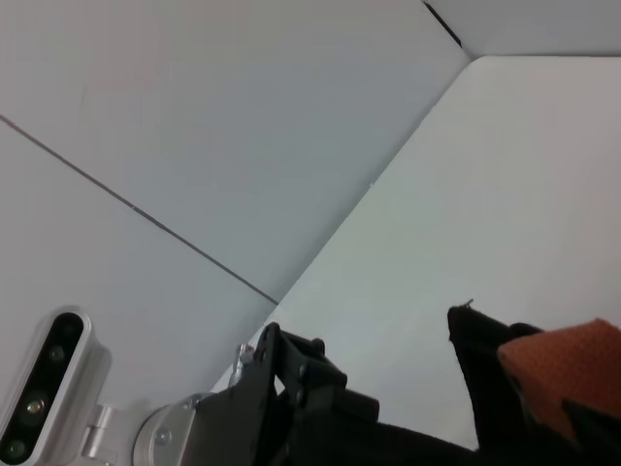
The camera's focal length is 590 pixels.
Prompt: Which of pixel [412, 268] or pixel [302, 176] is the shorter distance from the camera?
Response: pixel [412, 268]

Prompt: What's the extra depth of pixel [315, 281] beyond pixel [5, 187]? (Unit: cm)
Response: approximately 15.5 cm

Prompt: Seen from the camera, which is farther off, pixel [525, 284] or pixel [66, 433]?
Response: pixel [525, 284]

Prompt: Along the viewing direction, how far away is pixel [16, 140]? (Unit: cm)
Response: approximately 57.8 cm

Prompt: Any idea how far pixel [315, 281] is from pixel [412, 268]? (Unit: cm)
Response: approximately 16.7 cm

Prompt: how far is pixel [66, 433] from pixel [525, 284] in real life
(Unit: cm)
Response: approximately 35.8 cm

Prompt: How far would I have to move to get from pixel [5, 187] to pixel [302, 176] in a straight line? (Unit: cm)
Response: approximately 32.0 cm

